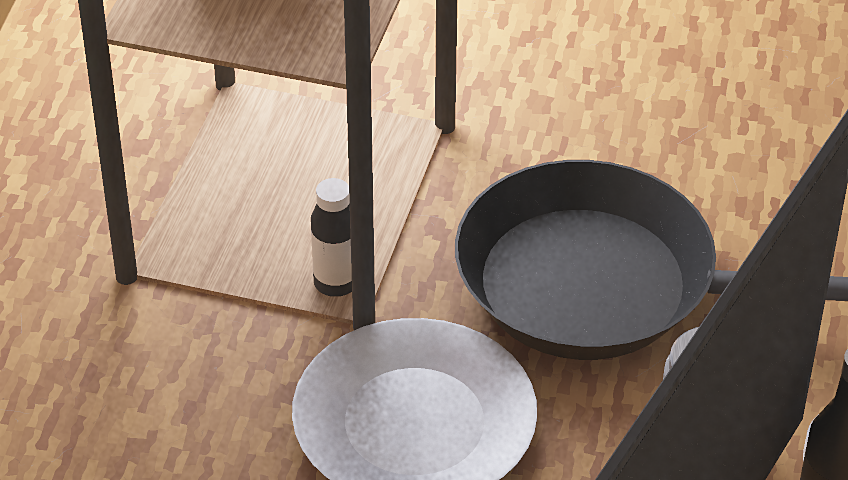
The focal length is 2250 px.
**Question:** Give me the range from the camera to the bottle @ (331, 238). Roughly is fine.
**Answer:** 2.0 m.

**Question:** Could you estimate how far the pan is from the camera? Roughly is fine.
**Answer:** 2.1 m.

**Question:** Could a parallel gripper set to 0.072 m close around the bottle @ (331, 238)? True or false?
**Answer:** True.

